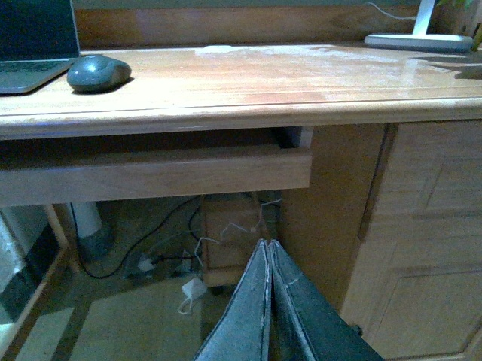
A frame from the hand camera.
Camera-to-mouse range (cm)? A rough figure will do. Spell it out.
thirty-six centimetres
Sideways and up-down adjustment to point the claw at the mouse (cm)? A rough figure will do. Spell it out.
left nineteen centimetres / up zero centimetres
